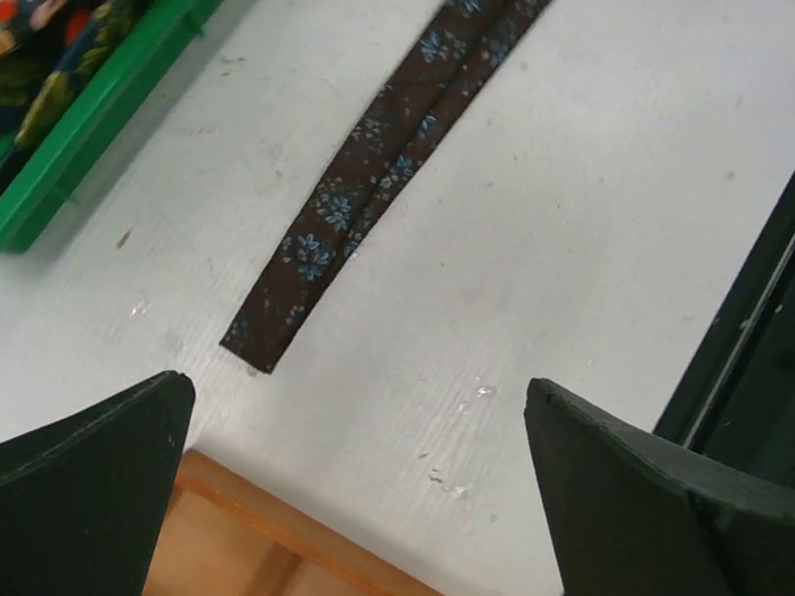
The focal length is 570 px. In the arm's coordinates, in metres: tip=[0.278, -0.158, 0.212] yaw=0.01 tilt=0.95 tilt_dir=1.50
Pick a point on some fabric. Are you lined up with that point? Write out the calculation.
Fabric: pixel (473, 33)
Going straight down, the gripper lands at: (334, 369)
Gap right in the picture ≈ 0.084 m
Gap up in the picture ≈ 0.212 m
Picture right, in the arm's axes = (cos(yaw), sin(yaw)) = (cos(0.01), sin(0.01)) = (1.000, 0.010)
Picture up, in the arm's axes = (-sin(yaw), cos(yaw)) = (-0.010, 1.000)
Move = gap right × picture right + gap up × picture up = 0.084 × (1.000, 0.010) + 0.212 × (-0.010, 1.000) = (0.082, 0.213) m
New position = tip + move = (0.278, -0.158) + (0.082, 0.213) = (0.360, 0.055) m
Length of the move = √(0.082² + 0.213²) = 0.228 m
Lined up (within 0.02 m)? 0.228 ≥ 0.02, so no
